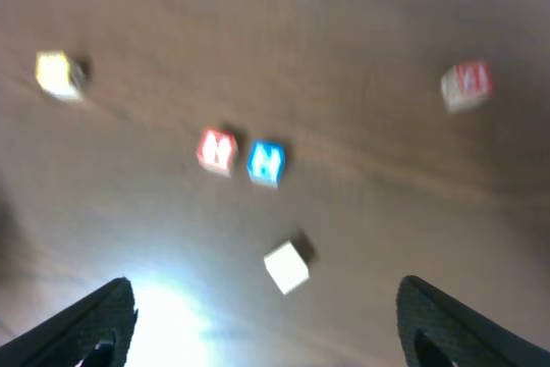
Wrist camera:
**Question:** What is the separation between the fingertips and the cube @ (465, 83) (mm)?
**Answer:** About 324 mm

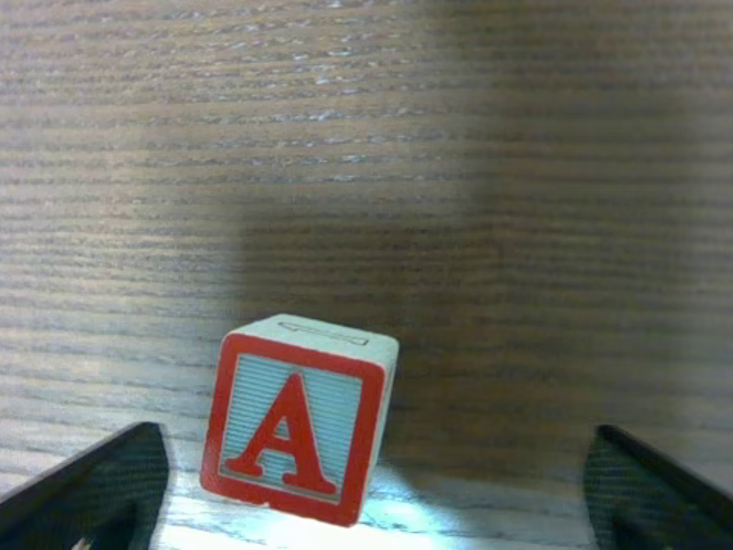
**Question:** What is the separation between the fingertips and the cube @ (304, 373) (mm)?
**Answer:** About 23 mm

